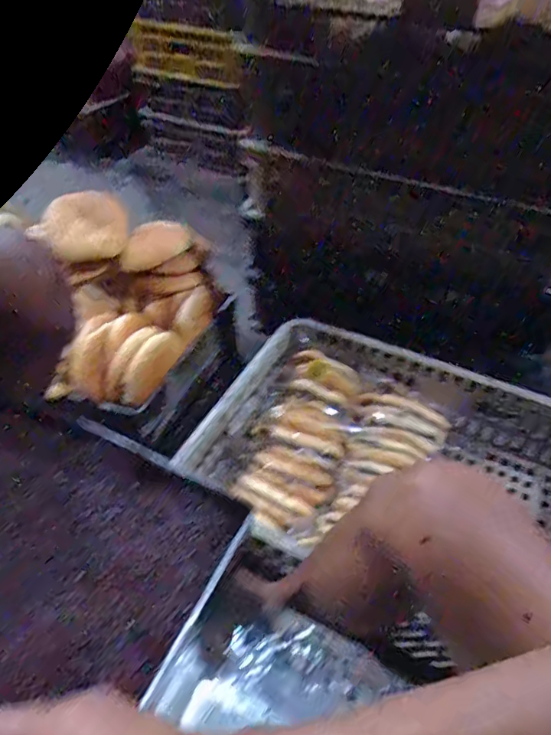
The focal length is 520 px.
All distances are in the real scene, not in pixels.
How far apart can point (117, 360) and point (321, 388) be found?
349 mm

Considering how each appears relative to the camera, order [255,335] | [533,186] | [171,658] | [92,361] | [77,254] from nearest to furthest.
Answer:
1. [171,658]
2. [533,186]
3. [92,361]
4. [77,254]
5. [255,335]

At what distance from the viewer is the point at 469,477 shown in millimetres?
886

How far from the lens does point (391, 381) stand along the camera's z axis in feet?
3.046

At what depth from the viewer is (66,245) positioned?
0.893 meters

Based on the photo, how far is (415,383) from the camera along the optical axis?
3.005 ft

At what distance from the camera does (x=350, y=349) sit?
0.949m

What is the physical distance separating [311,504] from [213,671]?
0.378 meters

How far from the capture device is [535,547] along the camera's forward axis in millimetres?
833

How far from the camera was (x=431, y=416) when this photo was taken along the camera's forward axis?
920 mm

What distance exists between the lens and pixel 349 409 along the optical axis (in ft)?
3.019

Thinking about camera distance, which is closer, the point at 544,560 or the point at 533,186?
the point at 533,186

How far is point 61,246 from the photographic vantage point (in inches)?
35.17

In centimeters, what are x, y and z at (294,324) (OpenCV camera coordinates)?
(3.5, -8.1, 97.7)

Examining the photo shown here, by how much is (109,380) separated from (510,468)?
2.244 feet

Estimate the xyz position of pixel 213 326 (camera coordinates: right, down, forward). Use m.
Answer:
(-0.118, -0.078, 1.004)

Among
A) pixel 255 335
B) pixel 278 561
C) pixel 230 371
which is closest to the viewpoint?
pixel 278 561

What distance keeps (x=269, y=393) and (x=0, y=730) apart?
0.693m

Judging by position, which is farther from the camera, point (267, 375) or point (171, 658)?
point (267, 375)

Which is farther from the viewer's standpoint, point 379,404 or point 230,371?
point 230,371

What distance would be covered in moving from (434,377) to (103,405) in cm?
54.9

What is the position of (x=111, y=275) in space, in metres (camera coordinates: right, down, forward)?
(-0.290, -0.163, 0.927)

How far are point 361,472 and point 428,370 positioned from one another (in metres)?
0.217
